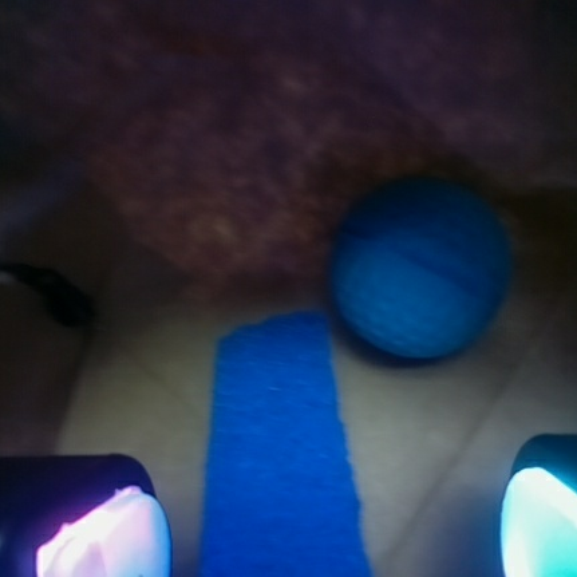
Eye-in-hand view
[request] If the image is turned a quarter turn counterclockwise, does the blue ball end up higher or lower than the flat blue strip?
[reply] higher
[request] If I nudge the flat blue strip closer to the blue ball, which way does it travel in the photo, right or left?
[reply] right
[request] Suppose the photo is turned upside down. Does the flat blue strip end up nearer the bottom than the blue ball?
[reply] no
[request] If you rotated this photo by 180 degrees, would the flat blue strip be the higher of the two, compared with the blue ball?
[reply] yes
